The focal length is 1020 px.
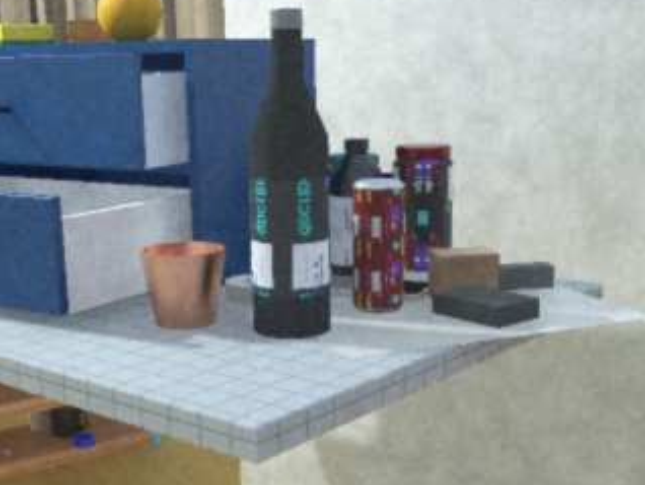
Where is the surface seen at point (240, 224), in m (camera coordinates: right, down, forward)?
(-0.098, -0.021, 1.220)

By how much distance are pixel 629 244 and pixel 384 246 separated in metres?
0.612

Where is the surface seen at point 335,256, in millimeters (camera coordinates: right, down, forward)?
(16, 18, 1240)

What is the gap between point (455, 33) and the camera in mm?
1650

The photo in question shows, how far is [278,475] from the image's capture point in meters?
2.041

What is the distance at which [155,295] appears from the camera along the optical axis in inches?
39.47

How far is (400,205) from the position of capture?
1047mm

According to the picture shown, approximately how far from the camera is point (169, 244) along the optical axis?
41.58 inches

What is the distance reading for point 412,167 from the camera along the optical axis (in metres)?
1.240

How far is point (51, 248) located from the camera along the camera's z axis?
99.7 centimetres

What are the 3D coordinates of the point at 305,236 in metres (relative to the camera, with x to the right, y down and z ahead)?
(-0.016, -0.005, 0.950)

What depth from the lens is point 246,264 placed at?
1237mm

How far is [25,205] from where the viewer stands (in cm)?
100.8

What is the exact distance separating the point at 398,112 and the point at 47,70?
29.10 inches
